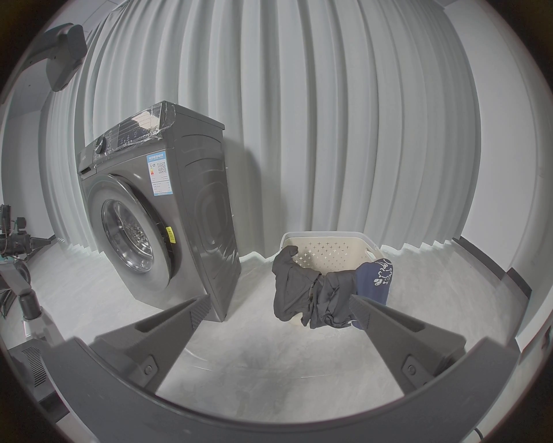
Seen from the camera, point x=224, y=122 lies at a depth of 707 mm.
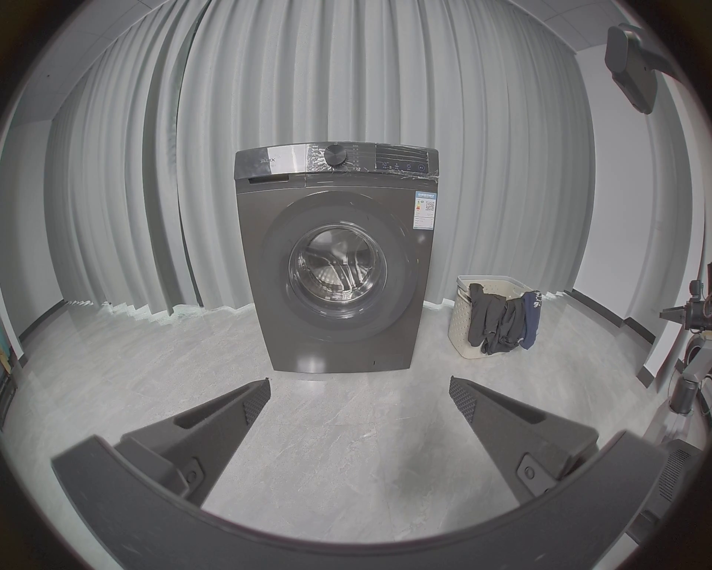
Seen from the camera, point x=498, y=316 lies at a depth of 653 mm.
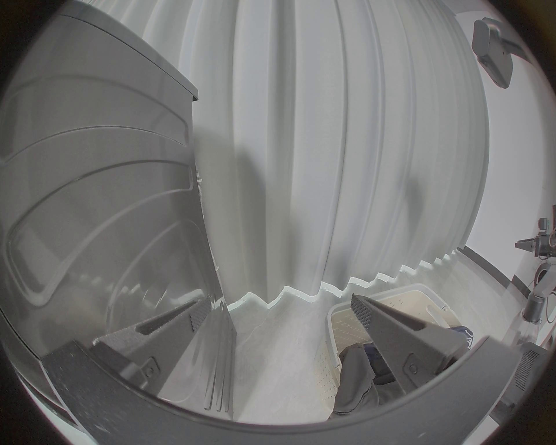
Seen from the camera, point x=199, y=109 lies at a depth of 348 mm.
